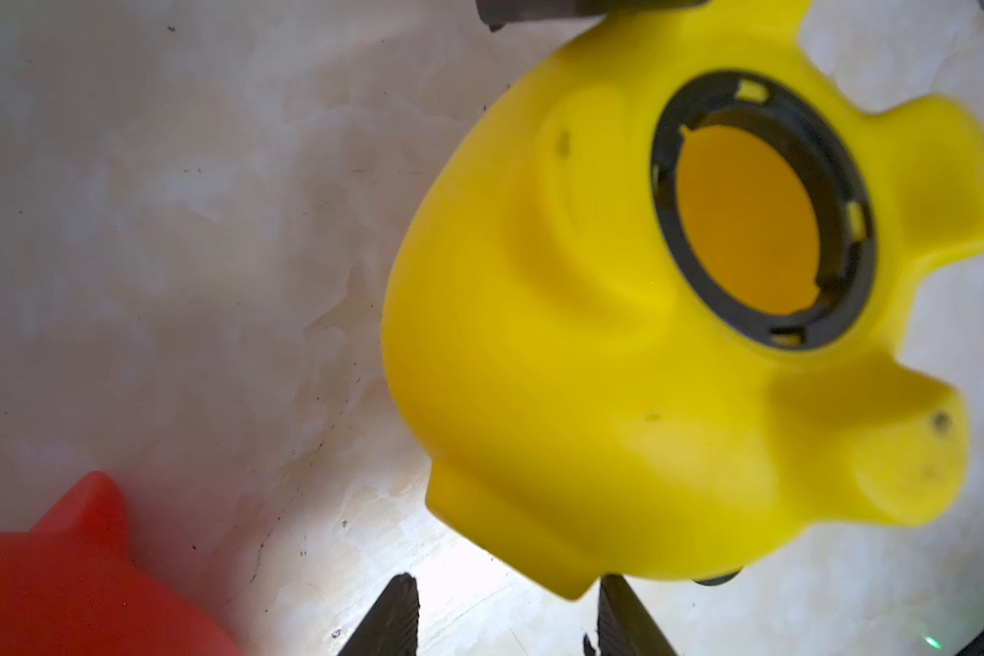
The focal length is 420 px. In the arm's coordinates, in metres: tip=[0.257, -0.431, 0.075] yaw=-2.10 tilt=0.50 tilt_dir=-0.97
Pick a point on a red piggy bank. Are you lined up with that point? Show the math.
Red piggy bank: at (45, 641)
Spot straight below the gripper: (462, 505)
Error right in the image ≈ -0.086 m
Error up in the image ≈ 0.003 m
Image right, in the arm's axes = (cos(yaw), sin(yaw)) = (cos(-2.10), sin(-2.10)) = (-0.505, -0.863)
Image up, in the arm's axes = (-sin(yaw), cos(yaw)) = (0.863, -0.505)
Move = error right × image right + error up × image up = -0.086 × (-0.505, -0.863) + 0.003 × (0.863, -0.505) = (0.046, 0.073) m
Target = tip + move = (0.257, -0.431) + (0.046, 0.073) = (0.303, -0.358) m
Length of the move = √(0.046² + 0.073²) = 0.086 m
Lined up (within 0.02 m)? 0.086 ≥ 0.02, so no
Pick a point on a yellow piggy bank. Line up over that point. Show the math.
Yellow piggy bank: at (580, 366)
Spot straight below the gripper: (462, 505)
Error right in the image ≈ 0.005 m
Error up in the image ≈ 0.051 m
Image right, in the arm's axes = (cos(yaw), sin(yaw)) = (cos(-2.10), sin(-2.10)) = (-0.505, -0.863)
Image up, in the arm's axes = (-sin(yaw), cos(yaw)) = (0.863, -0.505)
Move = error right × image right + error up × image up = 0.005 × (-0.505, -0.863) + 0.051 × (0.863, -0.505) = (0.041, -0.030) m
Target = tip + move = (0.257, -0.431) + (0.041, -0.030) = (0.298, -0.461) m
Length of the move = √(0.041² + (-0.030)²) = 0.051 m
Lined up before moving (within 0.02 m)? 0.051 ≥ 0.02, so no
